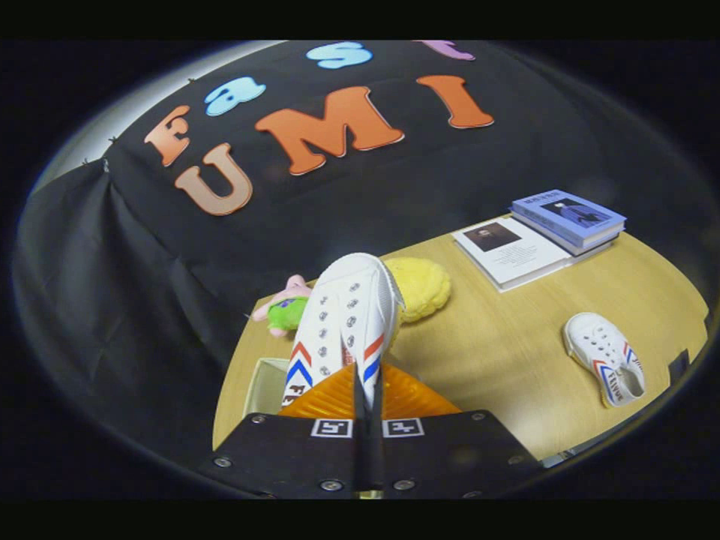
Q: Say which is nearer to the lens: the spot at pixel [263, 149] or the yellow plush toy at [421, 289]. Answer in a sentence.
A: Comparing the spot at pixel [263, 149] and the yellow plush toy at [421, 289], the smaller distance from the camera belongs to the yellow plush toy at [421, 289].
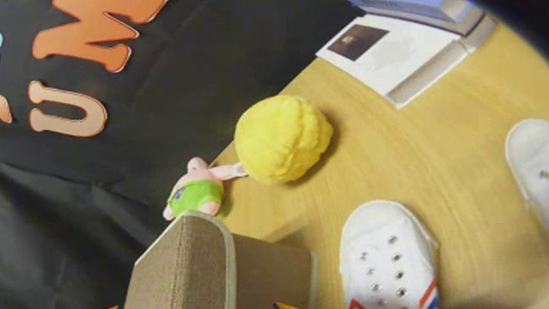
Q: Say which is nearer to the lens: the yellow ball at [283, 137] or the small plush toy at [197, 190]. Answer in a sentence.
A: Comparing the yellow ball at [283, 137] and the small plush toy at [197, 190], the smaller distance from the camera belongs to the yellow ball.
